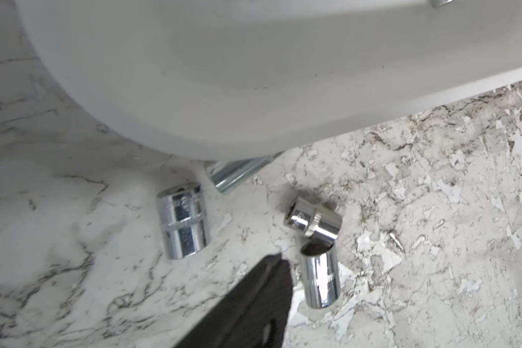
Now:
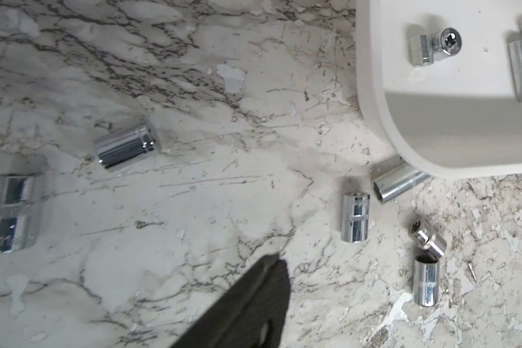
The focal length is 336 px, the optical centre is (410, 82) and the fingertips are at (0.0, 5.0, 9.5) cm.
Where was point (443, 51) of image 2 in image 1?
out of view
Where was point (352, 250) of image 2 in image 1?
[200, 259]
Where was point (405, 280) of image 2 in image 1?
[296, 276]
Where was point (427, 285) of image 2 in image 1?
[315, 283]
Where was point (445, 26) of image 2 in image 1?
out of view
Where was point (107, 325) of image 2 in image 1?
out of view
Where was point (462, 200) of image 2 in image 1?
[367, 157]
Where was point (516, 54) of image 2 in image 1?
out of view
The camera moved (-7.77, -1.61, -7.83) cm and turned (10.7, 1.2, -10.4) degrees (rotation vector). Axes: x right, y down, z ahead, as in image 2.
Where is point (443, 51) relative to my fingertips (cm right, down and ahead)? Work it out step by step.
Same point in image 1: out of view, so can't triangulate
Depth ≈ 23.7 cm
Right of the camera ≈ 2.4 cm
Down from the camera ≈ -2.0 cm
Offset = (right, down, depth) - fingertips = (2.4, -2.0, 23.7) - (0.0, 5.0, 9.5) = (2.4, -7.0, 14.2) cm
Would the fingertips close on that exact spot? no
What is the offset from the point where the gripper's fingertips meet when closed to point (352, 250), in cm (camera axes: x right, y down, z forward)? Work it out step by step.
Same point in image 1: (200, 259)
Lens distortion: small
Without the rotation = (200, 259) rotated by (-10.7, -1.2, 10.4) degrees = (126, 302)
Parallax in x = 126 - 352 = -226 px
Pixels from centre = 126 - 410 = -284 px
Depth = (focal length · move right - pixels from centre · move ahead) / parallax = (336 · (-7.77) - (-284) · (-7.83)) / (-226) = (-2610.72 - 2223.72) / (-226) = -4834.44 / (-226) = 21.4 cm
Right of the camera ≈ -3.7 cm
Down from the camera ≈ 10.0 cm
Offset = (right, down, depth) - fingertips = (-3.7, 10.0, 21.4) - (0.0, 5.0, 9.5) = (-3.7, 5.0, 11.9) cm
Would the fingertips close on that exact spot? no
